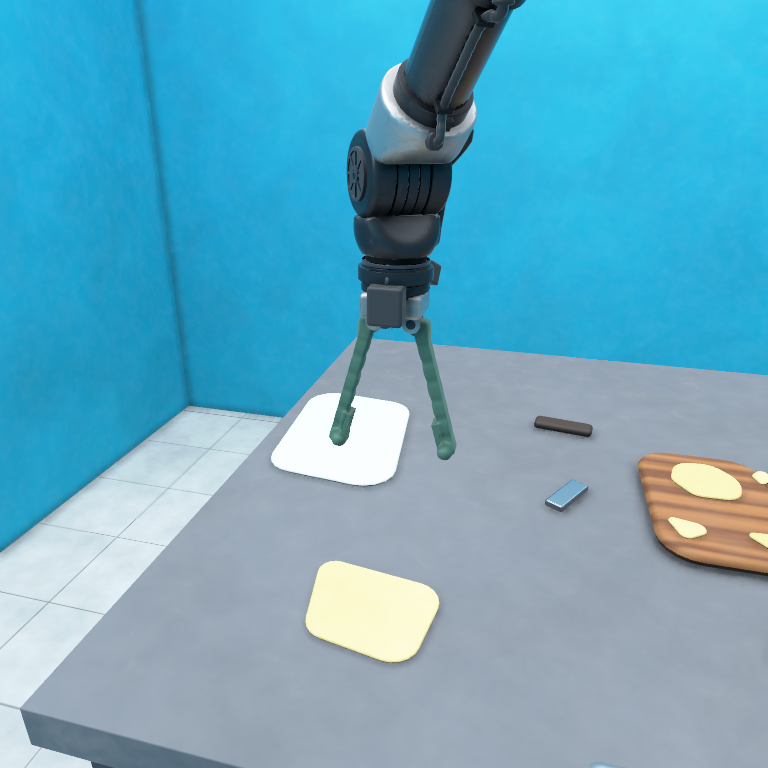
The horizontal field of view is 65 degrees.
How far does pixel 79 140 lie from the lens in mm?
2023

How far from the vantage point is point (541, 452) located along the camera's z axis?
3.296 feet

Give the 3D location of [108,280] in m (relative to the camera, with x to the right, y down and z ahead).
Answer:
(-1.020, -0.383, 2.235)

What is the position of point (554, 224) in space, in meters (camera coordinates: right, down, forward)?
(0.612, -0.573, 2.168)

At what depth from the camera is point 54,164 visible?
1930 millimetres

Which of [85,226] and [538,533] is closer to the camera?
[538,533]

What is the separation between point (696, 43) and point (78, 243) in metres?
2.102

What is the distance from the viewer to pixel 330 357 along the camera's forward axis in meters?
2.592

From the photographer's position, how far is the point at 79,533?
197.8cm

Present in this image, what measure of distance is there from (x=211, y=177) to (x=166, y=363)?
32.27 inches

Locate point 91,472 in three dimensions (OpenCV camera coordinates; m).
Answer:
(-1.093, 0.331, 2.257)

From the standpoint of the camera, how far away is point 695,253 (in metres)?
2.093

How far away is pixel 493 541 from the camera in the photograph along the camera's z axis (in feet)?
2.586

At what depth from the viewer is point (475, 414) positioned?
1134 mm

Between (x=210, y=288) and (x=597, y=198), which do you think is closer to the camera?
(x=597, y=198)

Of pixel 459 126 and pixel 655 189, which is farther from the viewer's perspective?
pixel 655 189

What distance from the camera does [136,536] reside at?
1967 mm

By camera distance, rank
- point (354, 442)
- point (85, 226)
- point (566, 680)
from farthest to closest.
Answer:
point (85, 226) → point (354, 442) → point (566, 680)

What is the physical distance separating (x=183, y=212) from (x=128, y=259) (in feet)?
1.064

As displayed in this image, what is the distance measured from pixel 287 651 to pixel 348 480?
31.9cm

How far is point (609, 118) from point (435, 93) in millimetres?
1864

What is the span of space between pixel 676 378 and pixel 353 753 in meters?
1.079

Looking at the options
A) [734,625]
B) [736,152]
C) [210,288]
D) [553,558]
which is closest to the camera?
[734,625]
